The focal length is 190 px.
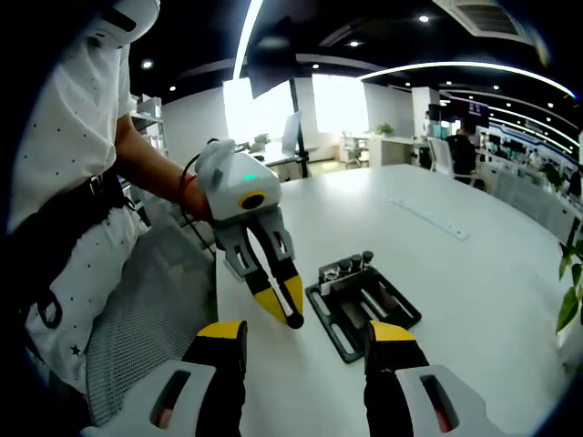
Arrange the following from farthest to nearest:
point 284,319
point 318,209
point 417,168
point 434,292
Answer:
1. point 417,168
2. point 318,209
3. point 434,292
4. point 284,319

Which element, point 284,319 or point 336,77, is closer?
point 284,319

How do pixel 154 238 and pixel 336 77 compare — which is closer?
pixel 154 238

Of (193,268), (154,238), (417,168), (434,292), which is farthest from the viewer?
(417,168)

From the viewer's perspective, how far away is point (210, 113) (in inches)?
131.70

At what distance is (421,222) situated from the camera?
46.3 centimetres

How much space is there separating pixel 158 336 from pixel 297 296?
21.0 centimetres

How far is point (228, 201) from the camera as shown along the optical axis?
0.173 m

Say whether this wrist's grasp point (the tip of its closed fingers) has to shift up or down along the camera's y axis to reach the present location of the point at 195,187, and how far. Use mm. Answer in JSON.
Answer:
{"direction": "up", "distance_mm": 118}

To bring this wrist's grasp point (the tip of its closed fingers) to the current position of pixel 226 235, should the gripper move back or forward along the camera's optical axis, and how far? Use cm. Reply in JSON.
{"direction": "forward", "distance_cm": 8.0}

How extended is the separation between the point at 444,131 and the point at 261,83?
9.951ft

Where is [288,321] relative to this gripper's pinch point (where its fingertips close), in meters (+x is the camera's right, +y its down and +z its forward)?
(-0.016, 0.039, 0.071)

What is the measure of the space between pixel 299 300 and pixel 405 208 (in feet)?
1.641

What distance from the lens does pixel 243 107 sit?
3.465m

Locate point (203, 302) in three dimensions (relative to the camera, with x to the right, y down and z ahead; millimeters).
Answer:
(-186, 140, 324)

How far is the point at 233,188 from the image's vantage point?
0.540 feet

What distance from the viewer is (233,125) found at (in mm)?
3603

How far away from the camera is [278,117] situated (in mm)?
3706

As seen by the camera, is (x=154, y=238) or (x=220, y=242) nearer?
(x=220, y=242)

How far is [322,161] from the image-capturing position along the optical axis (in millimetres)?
4508

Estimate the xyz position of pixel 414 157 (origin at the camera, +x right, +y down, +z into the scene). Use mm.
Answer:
(2077, -1310, 2874)

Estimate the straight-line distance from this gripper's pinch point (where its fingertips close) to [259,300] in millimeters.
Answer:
85

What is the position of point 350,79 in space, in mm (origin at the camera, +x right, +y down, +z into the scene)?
(1236, -3692, 3560)

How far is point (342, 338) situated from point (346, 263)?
113mm

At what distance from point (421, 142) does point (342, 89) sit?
245.0 centimetres

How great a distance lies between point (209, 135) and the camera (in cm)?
356.2

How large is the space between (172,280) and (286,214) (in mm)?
388
